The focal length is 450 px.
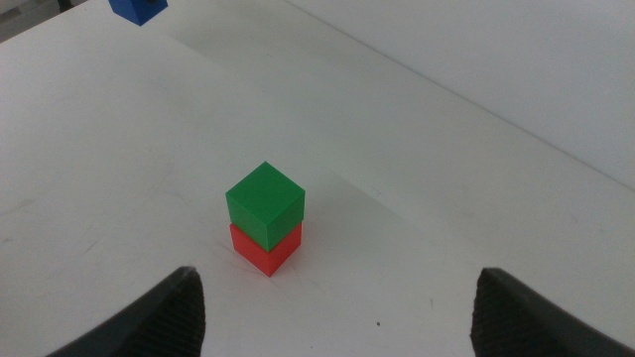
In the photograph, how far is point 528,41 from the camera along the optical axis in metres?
0.55

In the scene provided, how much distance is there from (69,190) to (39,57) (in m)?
0.23

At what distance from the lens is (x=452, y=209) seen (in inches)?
20.80

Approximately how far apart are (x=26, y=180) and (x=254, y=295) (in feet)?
0.96

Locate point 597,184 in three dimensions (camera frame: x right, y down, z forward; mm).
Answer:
(349, 9, 563)

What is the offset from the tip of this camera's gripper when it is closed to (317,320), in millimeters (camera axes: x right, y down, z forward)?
(-6, 108, 320)

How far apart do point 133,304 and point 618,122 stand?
60.2 centimetres

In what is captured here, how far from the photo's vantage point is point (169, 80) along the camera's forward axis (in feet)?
1.98

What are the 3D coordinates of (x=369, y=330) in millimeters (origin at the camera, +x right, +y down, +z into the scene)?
(50, 149, 437)

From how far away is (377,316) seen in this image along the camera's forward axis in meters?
0.45

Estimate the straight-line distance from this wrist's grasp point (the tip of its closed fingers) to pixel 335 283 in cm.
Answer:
35.3

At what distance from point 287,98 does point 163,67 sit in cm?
17.6

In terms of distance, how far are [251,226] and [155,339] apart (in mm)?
318

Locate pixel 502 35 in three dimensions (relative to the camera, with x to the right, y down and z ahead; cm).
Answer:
(23.2, -17.9, 56.6)

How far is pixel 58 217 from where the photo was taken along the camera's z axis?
48.5 cm

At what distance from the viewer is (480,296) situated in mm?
115

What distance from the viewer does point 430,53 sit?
65.5 centimetres

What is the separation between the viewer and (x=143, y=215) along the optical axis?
493 mm

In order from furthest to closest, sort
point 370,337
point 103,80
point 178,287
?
point 103,80, point 370,337, point 178,287

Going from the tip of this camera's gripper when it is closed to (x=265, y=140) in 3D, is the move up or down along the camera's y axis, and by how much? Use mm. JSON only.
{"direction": "up", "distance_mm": 78}

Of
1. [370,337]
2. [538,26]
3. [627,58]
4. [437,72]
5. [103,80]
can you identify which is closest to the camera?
[370,337]

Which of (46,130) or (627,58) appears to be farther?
(46,130)

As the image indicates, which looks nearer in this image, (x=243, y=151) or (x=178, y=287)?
(x=178, y=287)

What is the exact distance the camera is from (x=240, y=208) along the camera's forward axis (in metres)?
0.39

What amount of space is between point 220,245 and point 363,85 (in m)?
0.30

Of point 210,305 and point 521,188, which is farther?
point 521,188

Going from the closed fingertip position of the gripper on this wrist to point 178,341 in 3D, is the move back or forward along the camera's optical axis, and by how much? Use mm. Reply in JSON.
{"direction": "back", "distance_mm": 21}
